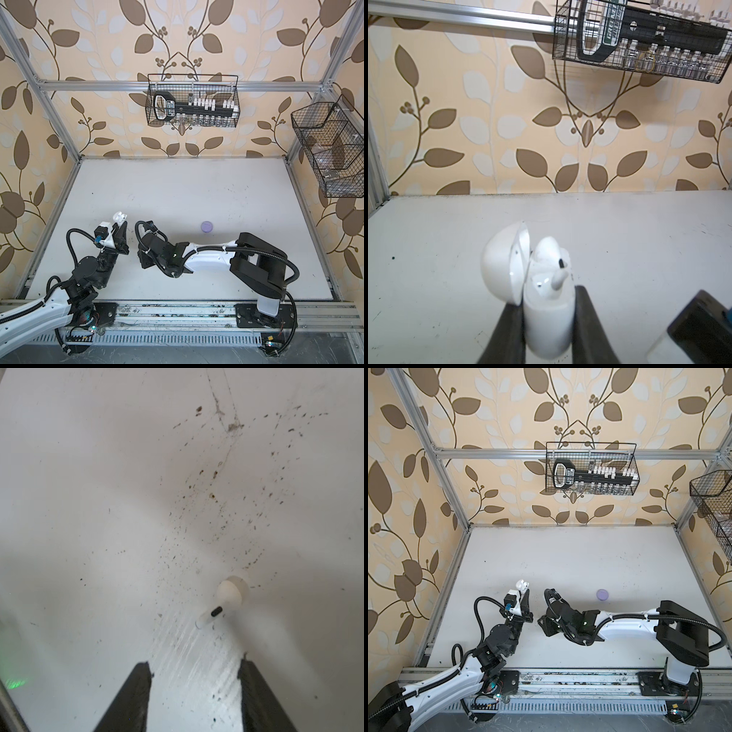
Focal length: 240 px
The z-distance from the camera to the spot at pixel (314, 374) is 0.138 m.
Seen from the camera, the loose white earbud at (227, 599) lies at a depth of 0.141 m.
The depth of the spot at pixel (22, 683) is 0.220 m.
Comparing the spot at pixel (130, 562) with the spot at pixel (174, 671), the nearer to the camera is the spot at pixel (174, 671).
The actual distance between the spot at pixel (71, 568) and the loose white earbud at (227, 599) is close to 0.137 m.
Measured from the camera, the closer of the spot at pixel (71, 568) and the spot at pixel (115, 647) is the spot at pixel (115, 647).
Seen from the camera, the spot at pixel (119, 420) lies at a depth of 0.209 m.
